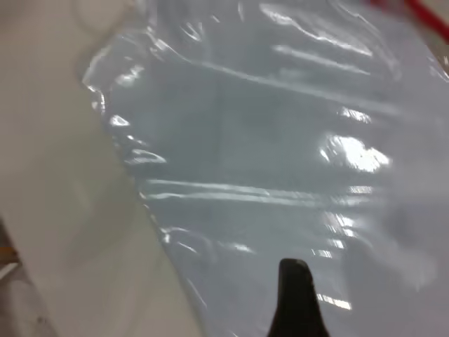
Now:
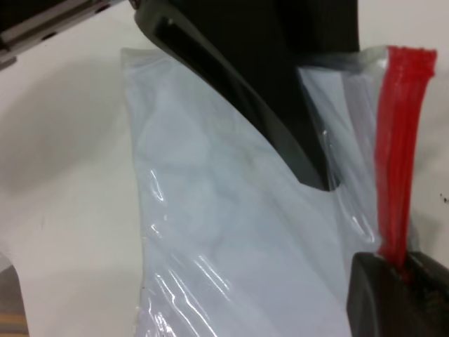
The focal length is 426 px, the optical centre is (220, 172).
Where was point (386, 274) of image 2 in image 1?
on the gripper
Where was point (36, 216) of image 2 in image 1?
out of view
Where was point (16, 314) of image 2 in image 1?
out of view
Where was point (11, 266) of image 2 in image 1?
out of view
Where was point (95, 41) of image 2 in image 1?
out of view
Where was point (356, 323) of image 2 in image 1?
on the gripper
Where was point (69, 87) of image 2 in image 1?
out of view
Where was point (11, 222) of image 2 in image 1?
out of view
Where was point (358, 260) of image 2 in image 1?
on the gripper
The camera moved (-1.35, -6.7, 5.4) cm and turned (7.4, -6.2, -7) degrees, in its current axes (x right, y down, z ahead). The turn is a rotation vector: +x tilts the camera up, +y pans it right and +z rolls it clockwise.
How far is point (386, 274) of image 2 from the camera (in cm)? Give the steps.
Match in image 1: it moves with the camera, so can't triangulate
Depth ~ 11.1 cm
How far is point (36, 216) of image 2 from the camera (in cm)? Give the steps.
Match in image 1: out of view, so can't triangulate
Depth ~ 37.3 cm
